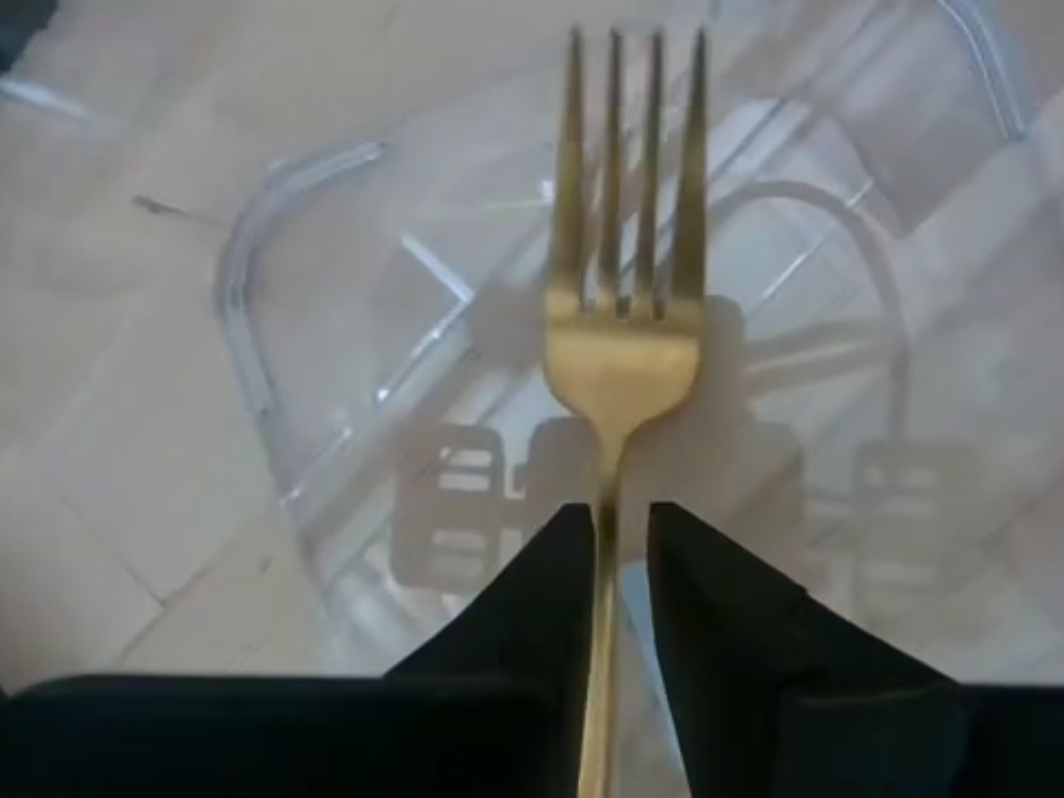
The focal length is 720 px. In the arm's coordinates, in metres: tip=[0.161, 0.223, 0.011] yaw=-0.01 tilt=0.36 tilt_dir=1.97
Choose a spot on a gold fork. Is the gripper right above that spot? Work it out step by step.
Gold fork: at (623, 364)
Spot straight below the gripper: (623, 510)
Error right in the image ≈ 0.001 m
Error up in the image ≈ 0.025 m
Image right, in the arm's axes = (cos(yaw), sin(yaw)) = (cos(-0.01), sin(-0.01)) = (1.000, -0.010)
Image up, in the arm's axes = (-sin(yaw), cos(yaw)) = (0.010, 1.000)
Move = error right · image right + error up · image up = 0.001 · (1.000, -0.010) + 0.025 · (0.010, 1.000) = (0.001, 0.025) m
Goal = tip + move = (0.161, 0.223) + (0.001, 0.025) = (0.162, 0.248) m
Length of the move = √(0.001² + 0.025²) = 0.025 m
Lined up (within 0.02 m)? 0.025 ≥ 0.02, so no
